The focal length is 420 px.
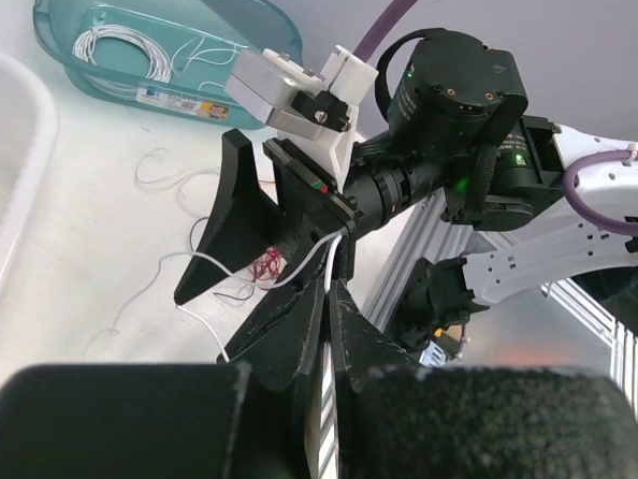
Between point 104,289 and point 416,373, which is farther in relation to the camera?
point 104,289

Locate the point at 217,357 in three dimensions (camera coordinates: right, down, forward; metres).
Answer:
(-0.124, 0.144, 0.518)

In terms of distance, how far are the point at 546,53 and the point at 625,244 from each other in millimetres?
342

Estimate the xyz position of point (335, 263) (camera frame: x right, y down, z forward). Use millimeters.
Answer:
(9, 13, 235)

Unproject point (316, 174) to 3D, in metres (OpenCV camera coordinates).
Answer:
(-0.001, -0.037, 0.241)

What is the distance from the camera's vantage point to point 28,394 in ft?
0.109

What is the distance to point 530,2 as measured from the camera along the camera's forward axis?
0.585m

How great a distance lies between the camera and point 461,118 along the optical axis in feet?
0.740

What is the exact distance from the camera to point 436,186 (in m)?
0.294

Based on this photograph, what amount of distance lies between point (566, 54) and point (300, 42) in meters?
0.419

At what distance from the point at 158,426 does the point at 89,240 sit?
1.826 feet

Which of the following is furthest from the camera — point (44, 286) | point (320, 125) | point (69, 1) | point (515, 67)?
point (69, 1)

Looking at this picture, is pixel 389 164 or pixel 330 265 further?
pixel 389 164

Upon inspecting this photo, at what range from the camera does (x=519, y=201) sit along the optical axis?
0.293 m

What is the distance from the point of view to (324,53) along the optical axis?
0.803 metres

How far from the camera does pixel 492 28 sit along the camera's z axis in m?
0.632

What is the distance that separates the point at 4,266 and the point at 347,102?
0.314m

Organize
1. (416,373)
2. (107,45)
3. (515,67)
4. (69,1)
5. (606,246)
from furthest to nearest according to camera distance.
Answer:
(107,45), (69,1), (606,246), (515,67), (416,373)

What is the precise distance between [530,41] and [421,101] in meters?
0.520

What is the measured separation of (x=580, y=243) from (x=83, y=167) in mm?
617

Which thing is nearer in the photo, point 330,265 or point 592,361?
point 330,265

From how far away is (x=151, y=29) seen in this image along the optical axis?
2.271 ft

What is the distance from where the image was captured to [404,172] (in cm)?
27.2
